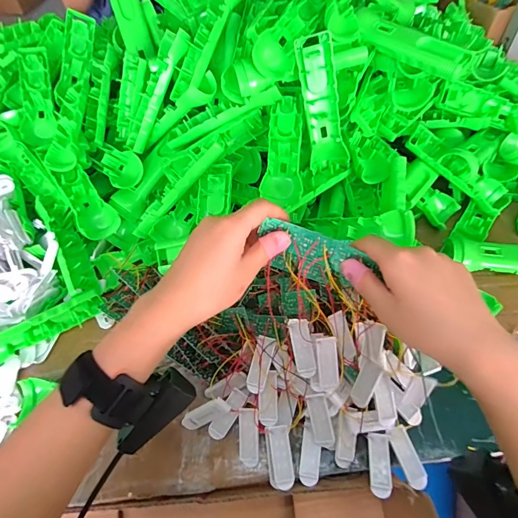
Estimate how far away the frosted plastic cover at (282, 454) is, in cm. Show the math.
Edge pixels: (276, 426), (283, 491)
Physical size ≈ 6.7 cm
Apparent size = √((283 - 276)² + (491 - 426)²) = 65 px
Focal length ≈ 380 px
Distance = focal length · physical size / apparent size = 380 · 6.7 / 65 = 39.2 cm
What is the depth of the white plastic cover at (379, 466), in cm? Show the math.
Edge pixels: (377, 433), (382, 499)
Physical size ≈ 6.7 cm
Apparent size = √((382 - 377)² + (499 - 433)²) = 66 px
Distance = focal length · physical size / apparent size = 380 · 6.7 / 66 = 38.6 cm
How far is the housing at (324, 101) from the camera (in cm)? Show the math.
Edge pixels: (310, 35), (329, 167)
Physical size ≈ 16.5 cm
Apparent size = √((329 - 310)² + (167 - 35)²) = 133 px
Distance = focal length · physical size / apparent size = 380 · 16.5 / 133 = 47.1 cm
